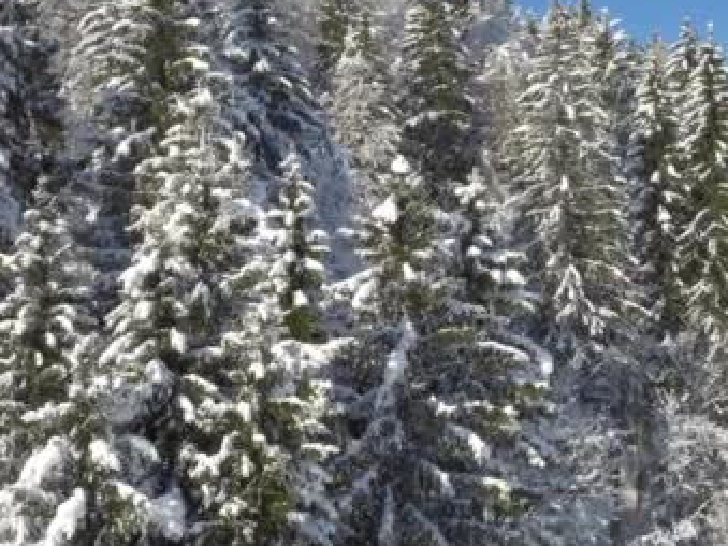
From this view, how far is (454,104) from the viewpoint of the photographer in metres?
40.0

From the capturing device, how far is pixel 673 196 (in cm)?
4032

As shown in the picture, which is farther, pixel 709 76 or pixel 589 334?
pixel 709 76

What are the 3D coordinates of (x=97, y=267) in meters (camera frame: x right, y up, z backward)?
(-6.23, 0.13, -26.29)

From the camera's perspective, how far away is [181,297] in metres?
18.3

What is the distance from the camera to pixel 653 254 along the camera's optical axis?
41070mm

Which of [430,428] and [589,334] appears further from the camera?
[589,334]

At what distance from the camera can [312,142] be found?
109ft

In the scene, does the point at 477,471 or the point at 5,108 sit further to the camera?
the point at 5,108

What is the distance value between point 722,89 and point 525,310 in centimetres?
2263

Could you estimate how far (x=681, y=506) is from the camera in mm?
38481

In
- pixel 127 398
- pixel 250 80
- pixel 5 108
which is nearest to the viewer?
pixel 127 398

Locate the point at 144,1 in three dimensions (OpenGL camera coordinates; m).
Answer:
(-5.60, 6.95, -28.79)

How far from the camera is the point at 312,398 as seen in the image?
18.5 metres

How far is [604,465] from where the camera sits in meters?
33.1

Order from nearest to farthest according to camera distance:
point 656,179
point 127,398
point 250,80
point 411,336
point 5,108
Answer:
point 127,398 → point 411,336 → point 5,108 → point 250,80 → point 656,179

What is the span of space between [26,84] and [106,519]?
15.7 metres

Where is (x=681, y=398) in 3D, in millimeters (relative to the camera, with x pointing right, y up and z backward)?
(10565, -4180, -37816)

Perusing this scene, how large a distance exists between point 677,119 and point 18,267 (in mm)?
29492

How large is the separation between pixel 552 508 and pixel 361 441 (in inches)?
278

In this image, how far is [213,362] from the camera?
18354mm

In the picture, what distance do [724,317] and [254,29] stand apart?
18961 mm

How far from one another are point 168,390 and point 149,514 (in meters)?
2.45
